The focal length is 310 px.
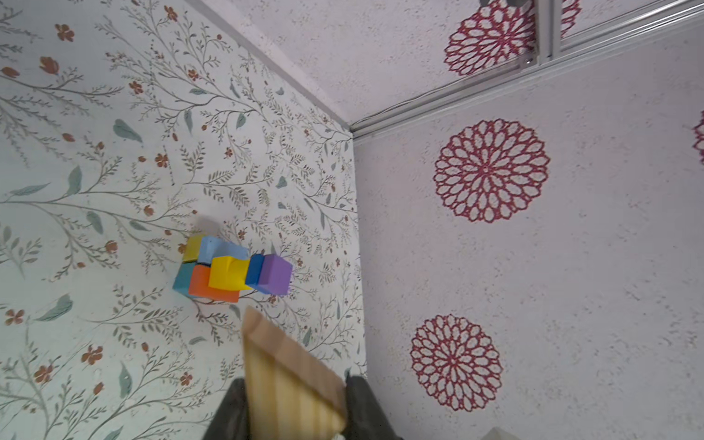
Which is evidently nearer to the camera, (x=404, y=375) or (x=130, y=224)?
(x=130, y=224)

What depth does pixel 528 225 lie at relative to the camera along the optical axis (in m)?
0.646

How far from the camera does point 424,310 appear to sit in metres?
0.715

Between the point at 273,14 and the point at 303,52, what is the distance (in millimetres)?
99

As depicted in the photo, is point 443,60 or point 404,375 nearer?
point 443,60

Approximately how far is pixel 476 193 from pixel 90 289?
67.5cm

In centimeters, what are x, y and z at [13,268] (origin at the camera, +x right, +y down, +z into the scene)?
(-27.4, 3.7, 21.1)

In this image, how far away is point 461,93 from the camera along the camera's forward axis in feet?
2.375

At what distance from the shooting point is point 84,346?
0.811 feet

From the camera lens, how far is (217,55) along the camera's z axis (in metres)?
0.439

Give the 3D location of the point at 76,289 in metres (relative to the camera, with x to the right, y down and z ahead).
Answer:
(-0.250, 0.060, 0.247)

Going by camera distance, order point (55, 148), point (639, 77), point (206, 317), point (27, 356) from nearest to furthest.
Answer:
point (27, 356), point (55, 148), point (206, 317), point (639, 77)

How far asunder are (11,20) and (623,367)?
86.7 centimetres

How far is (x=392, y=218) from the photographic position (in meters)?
0.790

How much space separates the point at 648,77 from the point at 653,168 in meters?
0.141

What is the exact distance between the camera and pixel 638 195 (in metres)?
0.578

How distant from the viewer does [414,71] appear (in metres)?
0.683

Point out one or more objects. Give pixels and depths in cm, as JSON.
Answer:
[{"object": "unpainted triangular wooden wedge", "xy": [282, 375], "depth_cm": 8.2}, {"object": "slim multicoloured block tower", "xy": [229, 273], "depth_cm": 31.3}]
